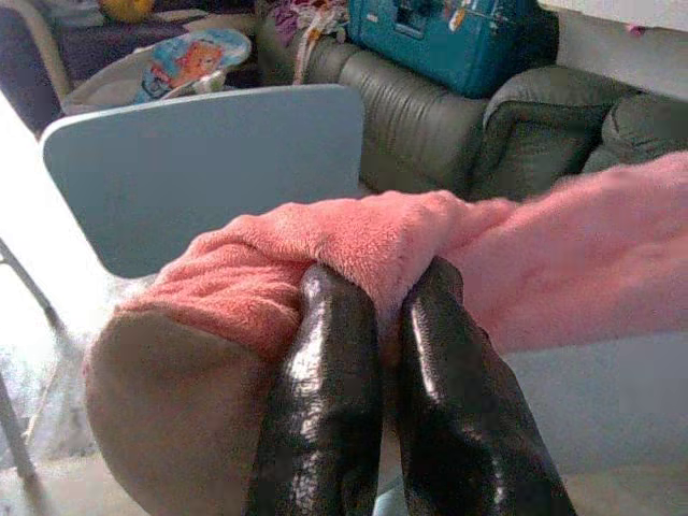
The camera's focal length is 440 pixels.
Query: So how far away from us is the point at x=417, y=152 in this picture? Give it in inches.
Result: Its depth is about 42.8 in.
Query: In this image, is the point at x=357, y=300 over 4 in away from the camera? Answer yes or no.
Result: no
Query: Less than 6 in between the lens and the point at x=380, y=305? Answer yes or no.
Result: yes
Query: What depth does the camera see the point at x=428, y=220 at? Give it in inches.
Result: 3.7 in from the camera.
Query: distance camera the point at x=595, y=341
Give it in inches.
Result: 4.1 in.
